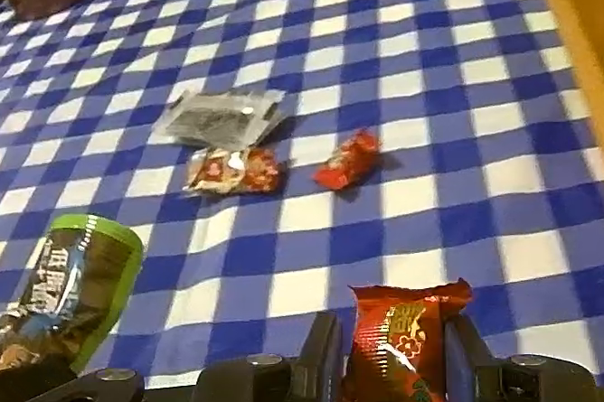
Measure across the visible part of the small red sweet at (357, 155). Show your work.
True size ~ 3.9 cm
Endpoints: (327, 190), (376, 136)
Apparent size = sqrt((376 - 327)**2 + (190 - 136)**2) = 73 px
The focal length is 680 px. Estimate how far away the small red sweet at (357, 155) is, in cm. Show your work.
Depth = focal length * true size / apparent size = 680 * 3.9 / 73 = 36.3 cm
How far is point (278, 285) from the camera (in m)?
0.32
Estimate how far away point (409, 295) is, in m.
0.15
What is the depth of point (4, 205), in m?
0.42
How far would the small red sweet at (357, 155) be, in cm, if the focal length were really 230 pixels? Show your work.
Depth = focal length * true size / apparent size = 230 * 3.9 / 73 = 12.3 cm
